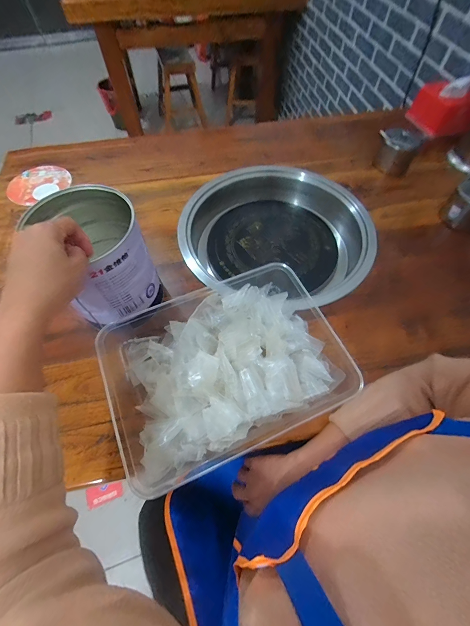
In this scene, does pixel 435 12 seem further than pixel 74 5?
No

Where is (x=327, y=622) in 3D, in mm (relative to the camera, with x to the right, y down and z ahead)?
(51, 170, 155)

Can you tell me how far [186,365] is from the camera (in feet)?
1.263

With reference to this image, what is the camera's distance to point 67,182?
657mm

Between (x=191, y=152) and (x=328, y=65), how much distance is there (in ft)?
4.050

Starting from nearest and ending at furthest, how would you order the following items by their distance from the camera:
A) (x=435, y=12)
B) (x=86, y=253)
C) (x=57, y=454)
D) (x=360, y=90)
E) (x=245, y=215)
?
(x=57, y=454) < (x=86, y=253) < (x=245, y=215) < (x=435, y=12) < (x=360, y=90)

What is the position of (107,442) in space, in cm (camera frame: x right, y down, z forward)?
(-17.2, 17.6, 38.1)

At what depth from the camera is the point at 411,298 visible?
50.5cm

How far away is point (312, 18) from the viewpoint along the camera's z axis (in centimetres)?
148.3

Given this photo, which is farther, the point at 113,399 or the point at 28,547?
the point at 113,399

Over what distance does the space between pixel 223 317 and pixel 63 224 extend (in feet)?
0.747

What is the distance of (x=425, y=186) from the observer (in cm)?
65.9

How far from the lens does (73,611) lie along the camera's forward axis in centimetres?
16.4

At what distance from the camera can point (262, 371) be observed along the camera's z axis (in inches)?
15.24

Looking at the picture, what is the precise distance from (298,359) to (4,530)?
0.344 m

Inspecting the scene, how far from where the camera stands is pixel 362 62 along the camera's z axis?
1143 mm

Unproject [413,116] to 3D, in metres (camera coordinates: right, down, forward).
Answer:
(0.507, -0.559, 0.800)

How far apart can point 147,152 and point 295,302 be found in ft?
1.784

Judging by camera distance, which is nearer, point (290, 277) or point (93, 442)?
point (93, 442)

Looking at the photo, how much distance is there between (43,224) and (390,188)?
70.2 cm

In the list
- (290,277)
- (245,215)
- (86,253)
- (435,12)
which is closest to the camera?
(86,253)

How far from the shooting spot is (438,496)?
0.179m

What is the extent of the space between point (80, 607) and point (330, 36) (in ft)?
6.647
